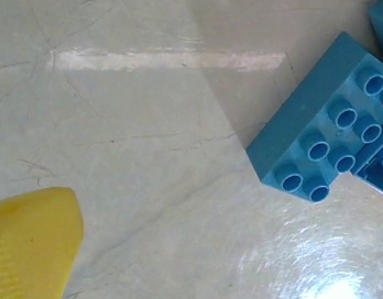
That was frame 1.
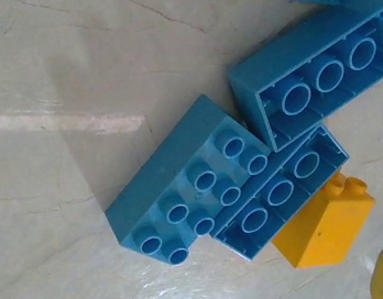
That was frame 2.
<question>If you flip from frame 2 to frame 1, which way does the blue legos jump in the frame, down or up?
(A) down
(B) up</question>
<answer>B</answer>
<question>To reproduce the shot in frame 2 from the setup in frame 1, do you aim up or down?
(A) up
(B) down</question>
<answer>A</answer>
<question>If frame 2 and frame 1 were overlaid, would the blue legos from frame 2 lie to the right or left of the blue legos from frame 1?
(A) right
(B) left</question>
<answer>B</answer>
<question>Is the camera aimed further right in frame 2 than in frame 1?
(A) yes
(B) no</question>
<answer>A</answer>
